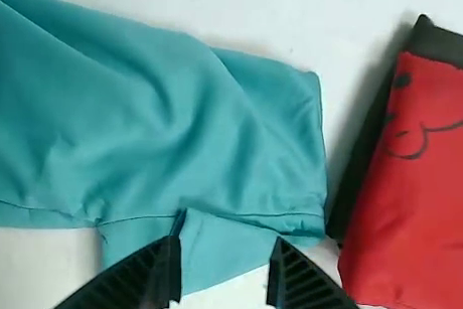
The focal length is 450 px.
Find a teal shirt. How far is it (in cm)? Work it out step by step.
Location: (87, 117)
Edge pixels: (55, 227), (121, 18)
Apparent size = √((121 - 55)² + (227 - 18)²) = 219 px
Physical size ≈ 12.5 cm
Distance from the camera = focal length × physical size / apparent size = 450 × 12.5 / 219 = 25.7 cm
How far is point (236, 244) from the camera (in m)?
0.265
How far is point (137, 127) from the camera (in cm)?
25.1
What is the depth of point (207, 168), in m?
0.259
